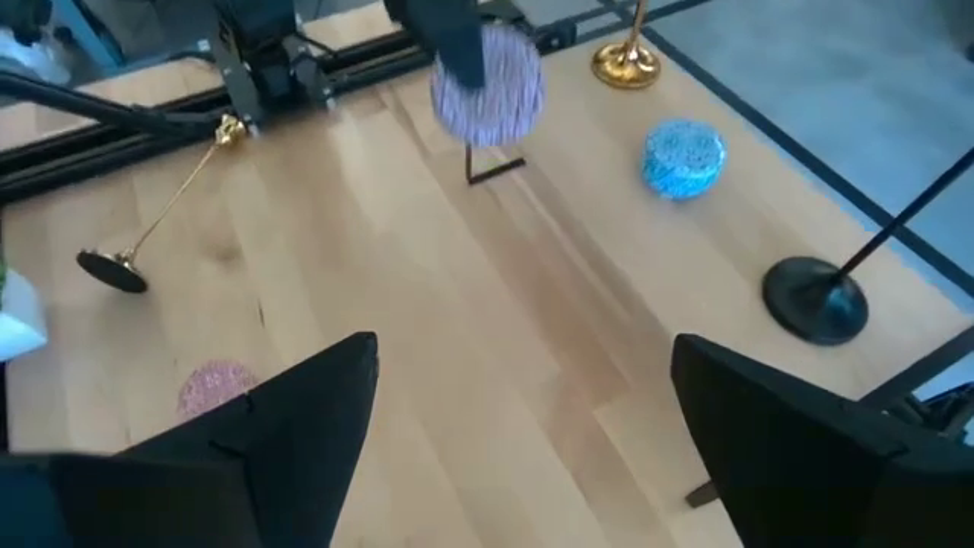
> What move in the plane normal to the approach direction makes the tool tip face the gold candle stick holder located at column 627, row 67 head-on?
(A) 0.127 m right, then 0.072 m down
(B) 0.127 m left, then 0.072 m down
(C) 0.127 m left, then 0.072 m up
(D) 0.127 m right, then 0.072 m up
(D)
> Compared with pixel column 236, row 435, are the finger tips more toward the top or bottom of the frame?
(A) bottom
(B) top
(B)
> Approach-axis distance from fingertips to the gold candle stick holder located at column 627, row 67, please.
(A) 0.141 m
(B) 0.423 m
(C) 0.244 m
(B)
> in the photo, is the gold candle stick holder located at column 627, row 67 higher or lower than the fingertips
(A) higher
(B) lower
(A)
